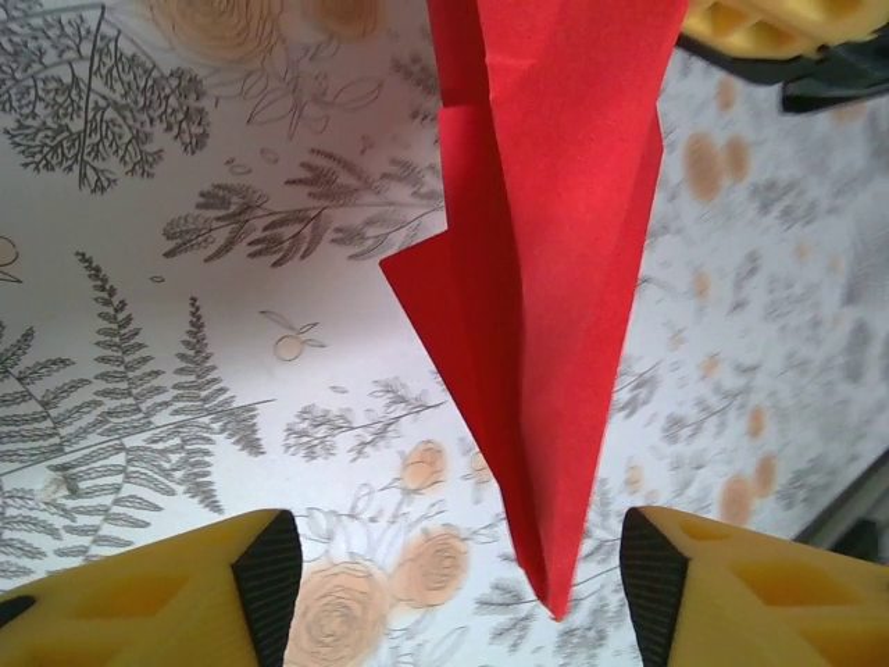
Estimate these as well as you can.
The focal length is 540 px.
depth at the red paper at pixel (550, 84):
8.8 cm
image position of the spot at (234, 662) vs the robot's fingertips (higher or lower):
Lower
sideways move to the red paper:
1.5 cm right
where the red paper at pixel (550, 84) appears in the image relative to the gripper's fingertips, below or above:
Above
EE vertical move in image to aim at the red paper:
Up
